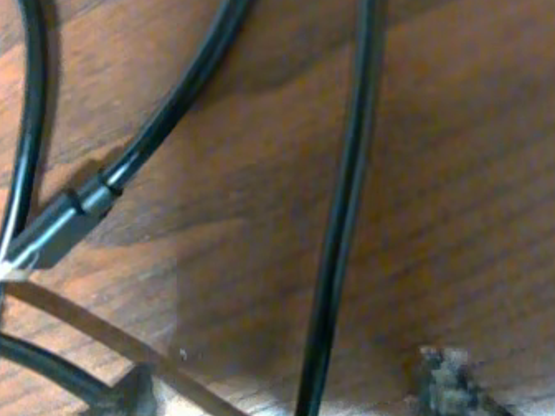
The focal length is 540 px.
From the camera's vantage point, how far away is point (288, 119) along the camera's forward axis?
0.327 feet

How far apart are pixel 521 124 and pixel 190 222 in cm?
6.3

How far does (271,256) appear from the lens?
104mm

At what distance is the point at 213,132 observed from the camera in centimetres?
10.4

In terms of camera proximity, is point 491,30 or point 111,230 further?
point 111,230

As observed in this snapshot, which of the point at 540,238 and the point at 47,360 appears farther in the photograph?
the point at 47,360

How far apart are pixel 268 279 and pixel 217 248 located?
0.012 meters

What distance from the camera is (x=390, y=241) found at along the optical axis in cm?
9.8

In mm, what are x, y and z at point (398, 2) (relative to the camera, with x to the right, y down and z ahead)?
(21, -35, 93)

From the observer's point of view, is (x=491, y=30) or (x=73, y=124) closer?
(x=491, y=30)

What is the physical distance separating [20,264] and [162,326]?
3.2cm

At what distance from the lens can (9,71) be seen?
0.112 metres

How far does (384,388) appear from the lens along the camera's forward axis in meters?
0.102

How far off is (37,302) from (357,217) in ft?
0.240

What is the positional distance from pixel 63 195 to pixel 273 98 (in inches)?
1.80

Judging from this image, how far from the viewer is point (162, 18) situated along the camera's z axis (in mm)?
103

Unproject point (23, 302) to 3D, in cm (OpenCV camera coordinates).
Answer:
(-5.7, 2.1, 11.9)

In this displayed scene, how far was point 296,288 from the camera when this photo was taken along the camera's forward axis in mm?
103

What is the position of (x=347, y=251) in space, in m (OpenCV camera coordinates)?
(0.013, 0.008, 0.100)

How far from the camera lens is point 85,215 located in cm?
10.7

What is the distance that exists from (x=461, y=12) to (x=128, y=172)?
0.067 meters
